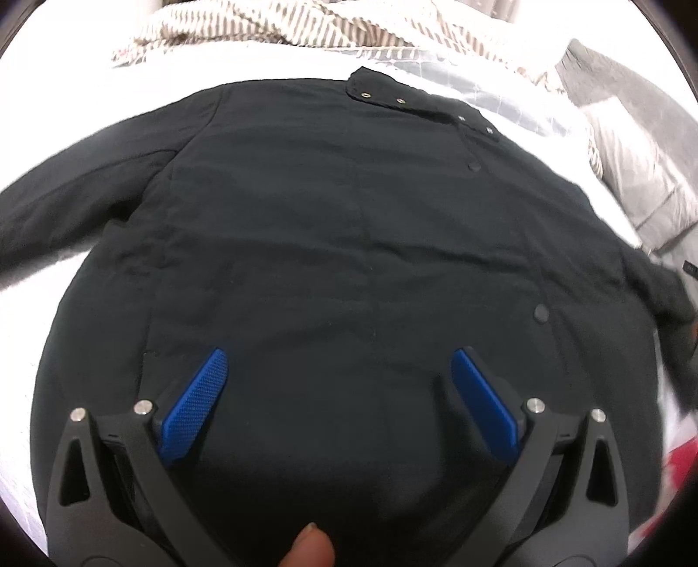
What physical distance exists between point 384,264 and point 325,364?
2.86 inches

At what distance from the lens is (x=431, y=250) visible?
0.177 metres

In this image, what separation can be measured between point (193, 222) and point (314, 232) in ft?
0.254

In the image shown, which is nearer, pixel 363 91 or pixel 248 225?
pixel 248 225

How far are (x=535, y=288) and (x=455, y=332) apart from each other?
0.340 ft

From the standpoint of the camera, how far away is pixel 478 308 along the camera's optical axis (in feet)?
0.528

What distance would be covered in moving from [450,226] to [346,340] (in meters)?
0.125

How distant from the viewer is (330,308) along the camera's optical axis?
142 mm

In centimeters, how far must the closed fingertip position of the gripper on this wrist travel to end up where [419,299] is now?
5.8

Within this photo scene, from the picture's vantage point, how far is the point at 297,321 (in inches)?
5.26

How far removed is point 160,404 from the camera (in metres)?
0.063

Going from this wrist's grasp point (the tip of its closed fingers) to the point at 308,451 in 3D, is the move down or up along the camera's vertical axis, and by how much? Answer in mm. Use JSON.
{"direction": "down", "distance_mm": 40}

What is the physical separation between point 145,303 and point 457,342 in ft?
0.581

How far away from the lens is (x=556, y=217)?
0.247 m

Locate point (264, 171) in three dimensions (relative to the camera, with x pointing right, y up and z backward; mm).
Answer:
(-55, 78, -179)

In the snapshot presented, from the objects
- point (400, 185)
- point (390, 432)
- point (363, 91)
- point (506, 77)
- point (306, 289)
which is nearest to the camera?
point (390, 432)

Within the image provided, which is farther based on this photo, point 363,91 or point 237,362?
point 363,91

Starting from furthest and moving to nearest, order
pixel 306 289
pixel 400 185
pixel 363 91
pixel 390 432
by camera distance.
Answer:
pixel 363 91 > pixel 400 185 > pixel 306 289 > pixel 390 432

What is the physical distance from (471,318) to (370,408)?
8.8cm

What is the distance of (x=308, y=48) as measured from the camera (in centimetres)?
54.1

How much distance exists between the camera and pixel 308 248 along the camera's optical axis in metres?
0.157

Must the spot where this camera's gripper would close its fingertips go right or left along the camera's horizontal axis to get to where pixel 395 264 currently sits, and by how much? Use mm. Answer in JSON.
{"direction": "right", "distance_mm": 35}

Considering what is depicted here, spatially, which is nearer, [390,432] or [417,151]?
[390,432]

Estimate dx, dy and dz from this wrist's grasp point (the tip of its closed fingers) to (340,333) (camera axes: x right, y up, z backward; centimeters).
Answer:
(0.0, 0.7, -0.5)

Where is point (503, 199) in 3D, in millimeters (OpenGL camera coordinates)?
(172, 83, -235)

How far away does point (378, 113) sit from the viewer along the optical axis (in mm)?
269

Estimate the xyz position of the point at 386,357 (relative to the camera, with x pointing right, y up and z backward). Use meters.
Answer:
(0.024, -0.040, -0.132)
